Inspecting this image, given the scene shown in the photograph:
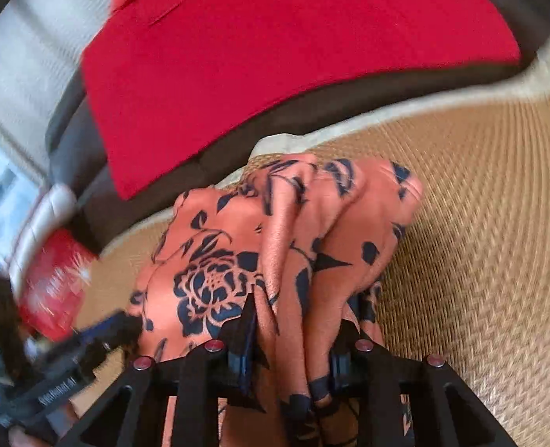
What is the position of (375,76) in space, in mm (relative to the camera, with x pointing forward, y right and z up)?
(257, 130, 196)

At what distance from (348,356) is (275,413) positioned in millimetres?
33

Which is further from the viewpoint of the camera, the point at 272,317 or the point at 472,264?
the point at 472,264

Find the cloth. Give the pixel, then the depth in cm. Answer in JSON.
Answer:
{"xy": [311, 242], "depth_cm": 8.8}

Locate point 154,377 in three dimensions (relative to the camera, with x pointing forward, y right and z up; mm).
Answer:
(59, -39, -49)

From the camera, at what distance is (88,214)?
551 millimetres

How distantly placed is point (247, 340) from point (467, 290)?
0.129 m

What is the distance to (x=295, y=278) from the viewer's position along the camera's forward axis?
82mm

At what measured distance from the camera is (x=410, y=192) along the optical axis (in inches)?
4.01

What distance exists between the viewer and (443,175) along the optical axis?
15.9 centimetres

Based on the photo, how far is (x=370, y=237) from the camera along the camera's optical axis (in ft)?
0.304

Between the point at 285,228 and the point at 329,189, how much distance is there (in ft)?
0.085

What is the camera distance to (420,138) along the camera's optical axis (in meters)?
0.194

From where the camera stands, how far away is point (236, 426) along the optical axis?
62 mm

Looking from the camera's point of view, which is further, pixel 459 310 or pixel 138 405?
pixel 459 310

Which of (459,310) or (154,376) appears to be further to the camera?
(459,310)

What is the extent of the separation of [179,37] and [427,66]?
38.5cm

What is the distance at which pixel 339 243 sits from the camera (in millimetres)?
92
